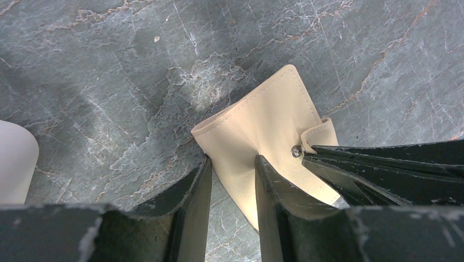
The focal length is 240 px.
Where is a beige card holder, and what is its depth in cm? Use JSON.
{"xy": [271, 122], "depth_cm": 14.8}
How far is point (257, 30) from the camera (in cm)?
14.3
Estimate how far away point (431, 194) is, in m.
0.086
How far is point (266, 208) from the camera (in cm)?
8.8
